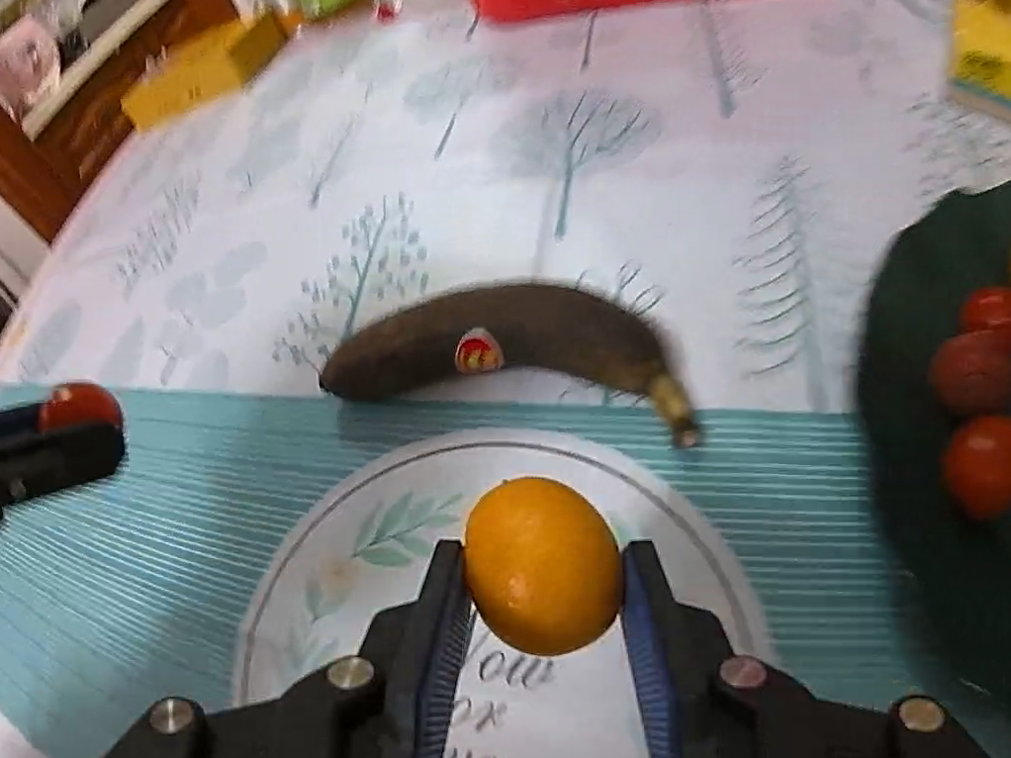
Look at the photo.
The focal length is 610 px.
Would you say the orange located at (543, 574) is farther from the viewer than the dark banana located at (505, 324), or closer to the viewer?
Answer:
closer
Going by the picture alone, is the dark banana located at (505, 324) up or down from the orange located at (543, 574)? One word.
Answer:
up
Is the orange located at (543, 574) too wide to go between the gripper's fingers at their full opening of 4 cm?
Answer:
no
